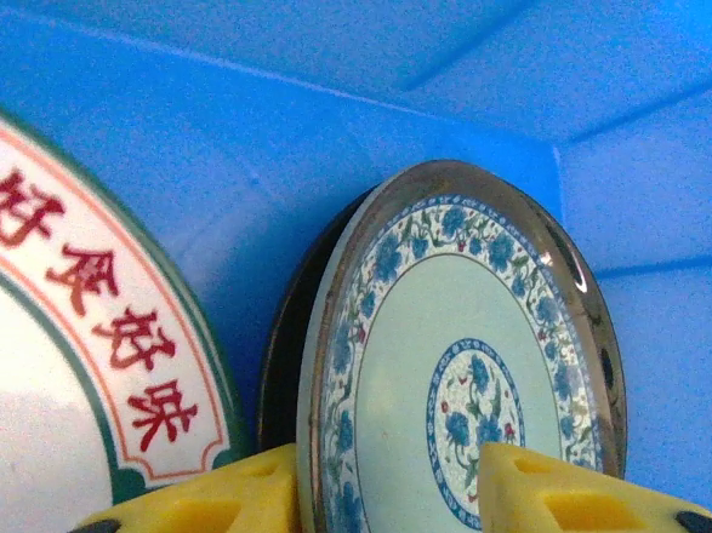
**Question:** The teal patterned plate at (459, 333): nearer than 10 centimeters to the end effector's fingertips? (yes/no)
**Answer:** Yes

**Question:** How far above or below the gripper's pointing line does the blue bin at (235, 120) sit in the in-hand camera? Use cm.
**Answer:** 5.8 centimeters up

**Question:** distance left right from fingers to the blue bin at (235, 120)? Use cm.
**Answer:** 4.2 centimeters left

**Question:** The red-character plate at (119, 399): offset from the fingertips, in the hand frame? Use cm.
**Answer:** 5.5 centimeters left, 1.1 centimeters up, 0.6 centimeters forward

